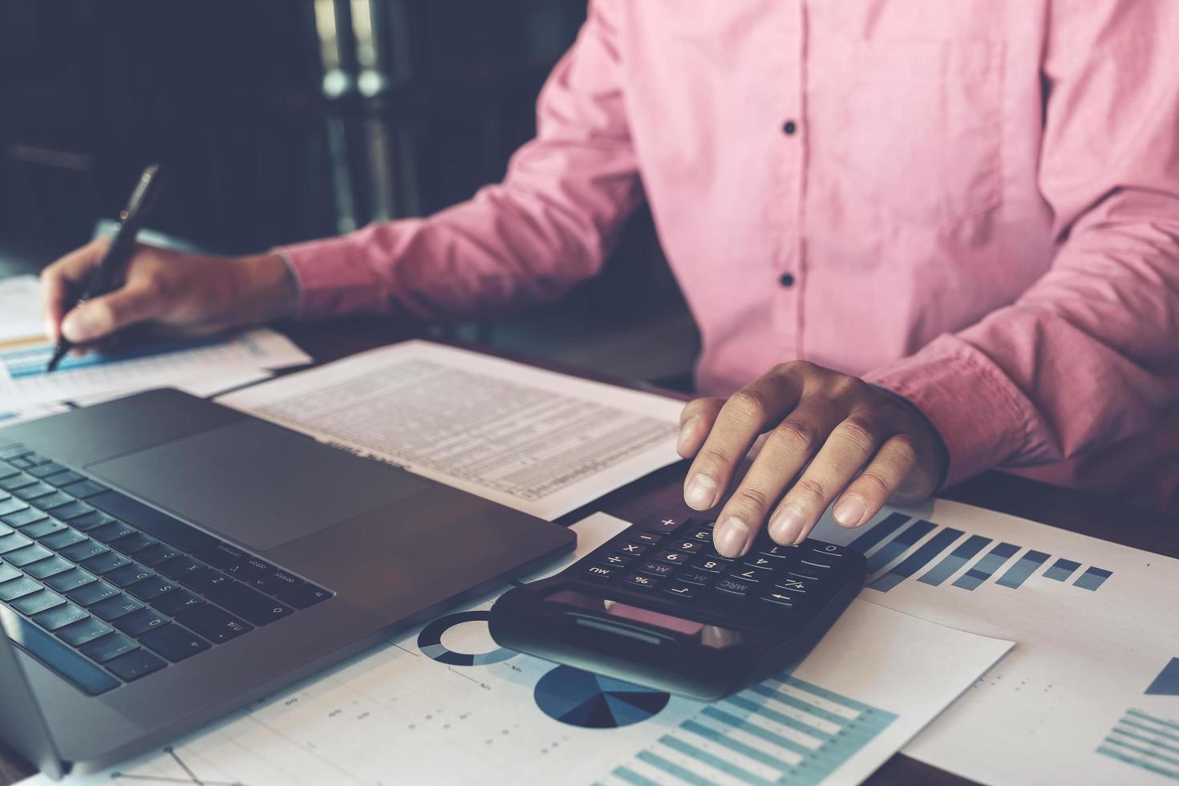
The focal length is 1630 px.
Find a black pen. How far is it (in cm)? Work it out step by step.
Position in the image: (118, 249)
Endpoints: (47, 371), (158, 166)
Apparent span = sqrt((158 - 47)^2 + (371 - 166)^2) = 233 px
Real span ≈ 14.4 cm
Distance from the camera = focal length * real span / apparent span = 1630 * 14.4 / 233 = 100.7 cm
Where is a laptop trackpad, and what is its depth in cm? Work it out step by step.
Position in the image: (256, 484)
Endpoints: (87, 469), (426, 488)
Apparent span = sqrt((426 - 87)^2 + (488 - 469)^2) = 340 px
Real span ≈ 15.6 cm
Distance from the camera = focal length * real span / apparent span = 1630 * 15.6 / 340 = 74.8 cm
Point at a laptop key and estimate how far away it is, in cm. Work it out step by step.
Position in the image: (248, 602)
Endpoints: (206, 590), (290, 613)
Apparent span = sqrt((290 - 206)^2 + (613 - 590)^2) = 87 px
Real span ≈ 3.4 cm
Distance from the camera = focal length * real span / apparent span = 1630 * 3.4 / 87 = 63.7 cm
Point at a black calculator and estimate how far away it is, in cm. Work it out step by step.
Position in the image: (684, 608)
Endpoints: (489, 622), (857, 590)
Apparent span = sqrt((857 - 489)^2 + (622 - 590)^2) = 369 px
Real span ≈ 13.9 cm
Distance from the camera = focal length * real span / apparent span = 1630 * 13.9 / 369 = 61.4 cm
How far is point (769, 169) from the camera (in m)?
1.077
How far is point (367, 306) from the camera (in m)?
1.100
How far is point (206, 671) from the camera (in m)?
0.590
